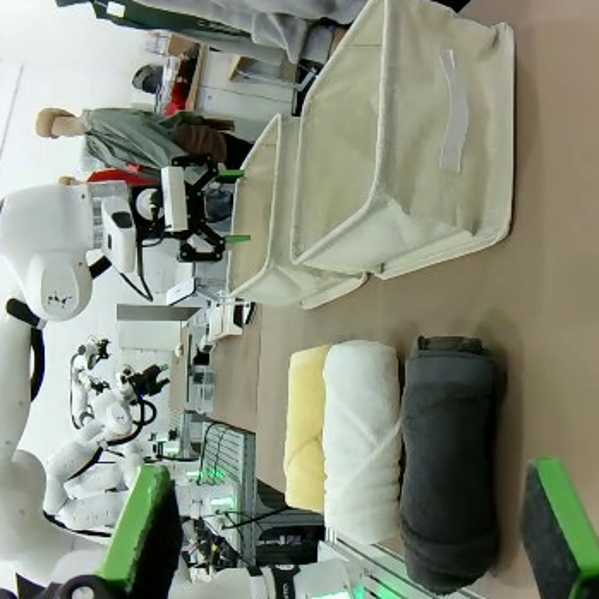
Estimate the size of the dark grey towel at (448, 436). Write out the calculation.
Real size ≈ 21.1 cm
Endpoints: (448, 338), (448, 591)
Apparent size = 591 - 338 = 253 px
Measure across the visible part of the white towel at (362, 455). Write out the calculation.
Real size ≈ 21.2 cm
Endpoints: (362, 342), (362, 541)
Apparent size = 541 - 342 = 199 px
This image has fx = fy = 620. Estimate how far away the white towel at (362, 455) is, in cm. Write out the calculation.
Depth = focal length * real size / apparent size = 620 * 21.2 / 199 = 66.1 cm
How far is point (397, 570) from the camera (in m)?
0.95
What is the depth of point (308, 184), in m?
0.75
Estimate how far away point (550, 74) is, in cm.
49.1
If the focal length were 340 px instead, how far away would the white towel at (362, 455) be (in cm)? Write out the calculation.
Depth = focal length * real size / apparent size = 340 * 21.2 / 199 = 36.2 cm
